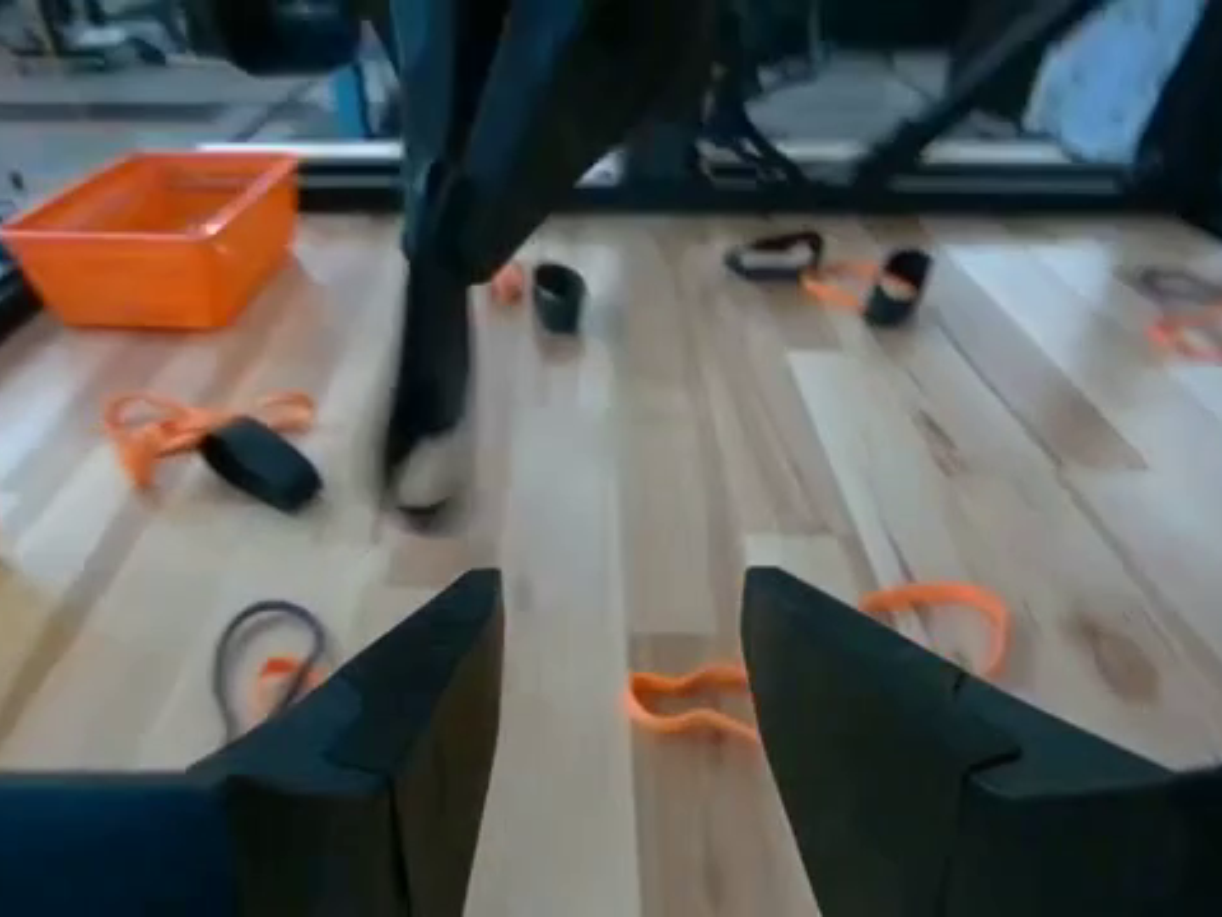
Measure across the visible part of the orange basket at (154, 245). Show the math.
Real size ≈ 15.1 cm
Edge pixels: (3, 240), (288, 240)
Size in the image = 288 - 3 = 285 px
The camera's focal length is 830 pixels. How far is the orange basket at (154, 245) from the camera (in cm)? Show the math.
Depth = focal length * real size / size in the image = 830 * 15.1 / 285 = 44.0 cm
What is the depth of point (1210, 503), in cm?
31.8
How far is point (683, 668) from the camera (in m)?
0.253
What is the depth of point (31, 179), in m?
3.441
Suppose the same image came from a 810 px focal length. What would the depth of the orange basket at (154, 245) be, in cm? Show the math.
Depth = focal length * real size / size in the image = 810 * 15.1 / 285 = 42.9 cm
